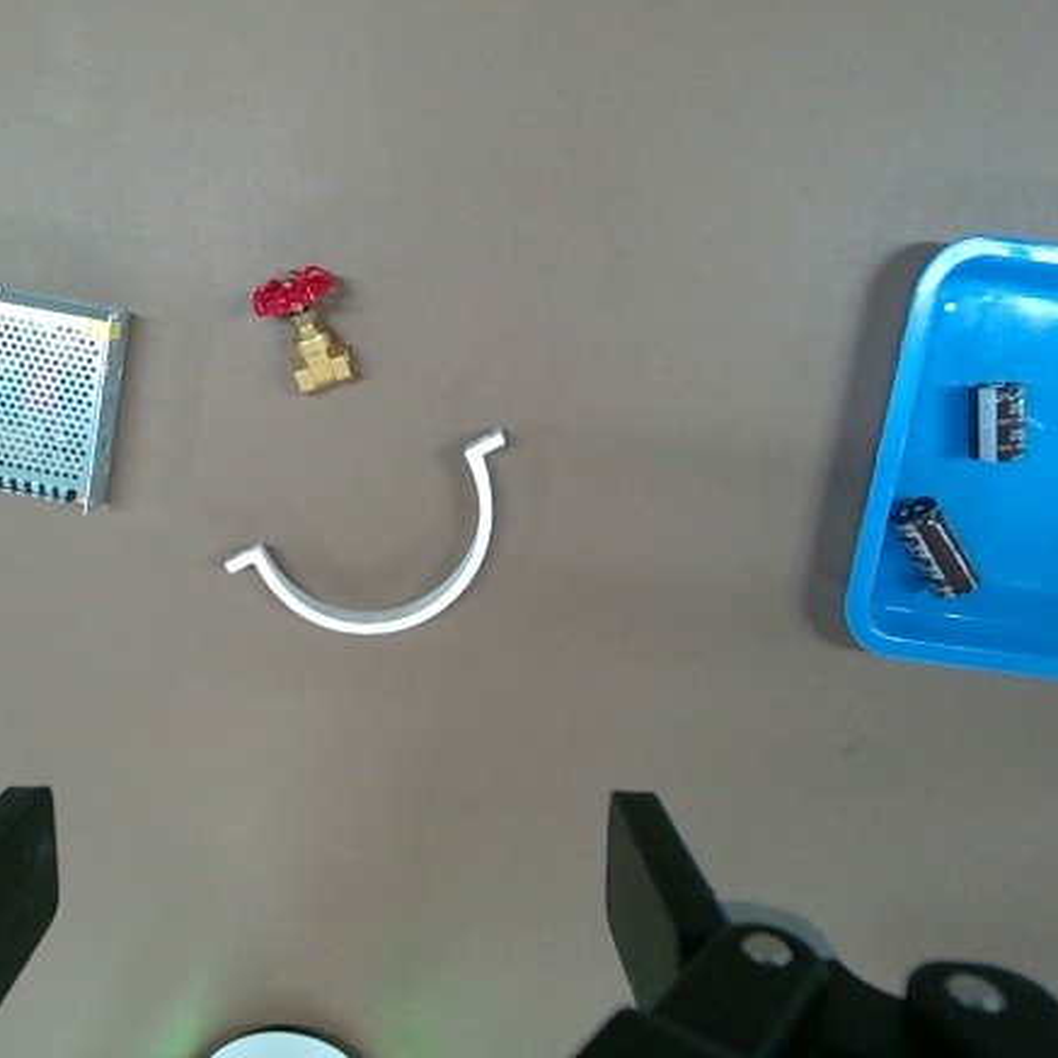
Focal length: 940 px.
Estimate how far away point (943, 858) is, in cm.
65.6
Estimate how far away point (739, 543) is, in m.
0.62
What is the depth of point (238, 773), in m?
0.67
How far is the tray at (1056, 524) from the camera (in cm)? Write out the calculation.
True size ≈ 26.2 cm
Edge pixels: (998, 669), (1045, 246)
Size in the image = √((1045 − 998)² + (669 − 246)²) = 426 px
Depth = focal length × true size / size in the image = 940 × 26.2 / 426 = 57.8 cm
